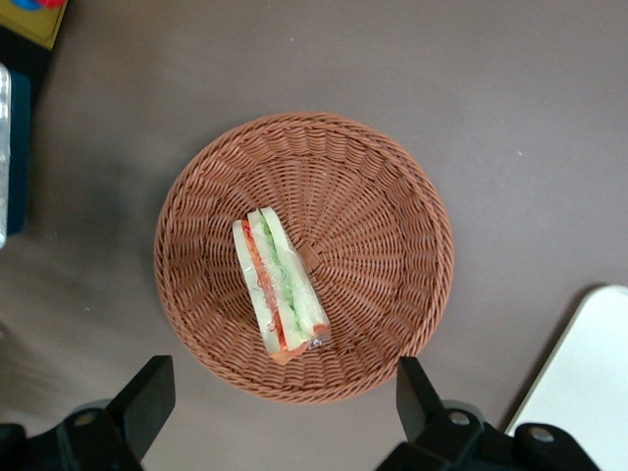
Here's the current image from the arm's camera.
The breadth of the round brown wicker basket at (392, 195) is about 29.1 centimeters.
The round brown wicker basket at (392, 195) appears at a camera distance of 39.1 centimeters.
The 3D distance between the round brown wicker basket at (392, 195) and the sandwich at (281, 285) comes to 14.9 centimeters.
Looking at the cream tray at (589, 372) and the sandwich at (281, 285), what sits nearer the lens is the sandwich.
